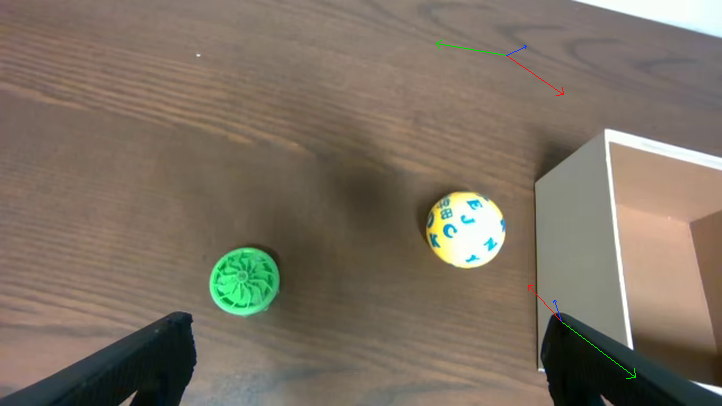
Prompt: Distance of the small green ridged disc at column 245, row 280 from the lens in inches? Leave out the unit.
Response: 11.0

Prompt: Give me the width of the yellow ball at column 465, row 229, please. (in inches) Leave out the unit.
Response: 2.5

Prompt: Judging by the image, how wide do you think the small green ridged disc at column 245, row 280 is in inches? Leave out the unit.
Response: 2.0

